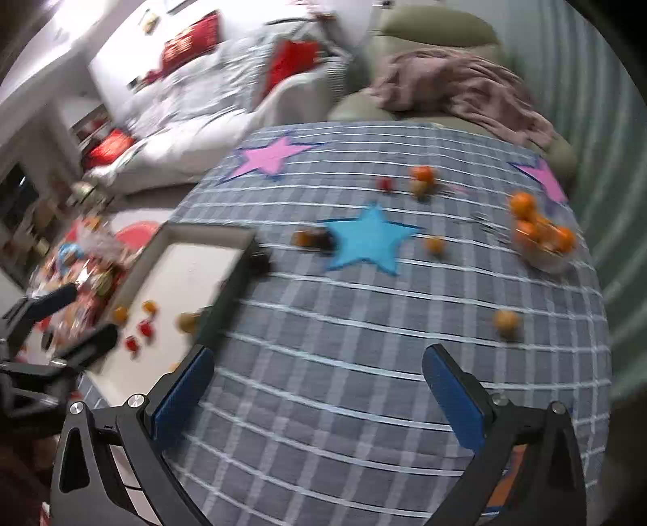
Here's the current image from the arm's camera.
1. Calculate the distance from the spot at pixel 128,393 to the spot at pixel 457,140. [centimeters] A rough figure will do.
72 centimeters
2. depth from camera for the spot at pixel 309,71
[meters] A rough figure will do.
0.84 meters
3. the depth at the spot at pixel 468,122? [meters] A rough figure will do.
0.61 meters
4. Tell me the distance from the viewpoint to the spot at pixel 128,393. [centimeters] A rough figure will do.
23 centimeters
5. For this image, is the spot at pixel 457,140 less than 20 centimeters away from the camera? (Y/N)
N
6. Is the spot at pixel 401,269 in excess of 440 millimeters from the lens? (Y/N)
N
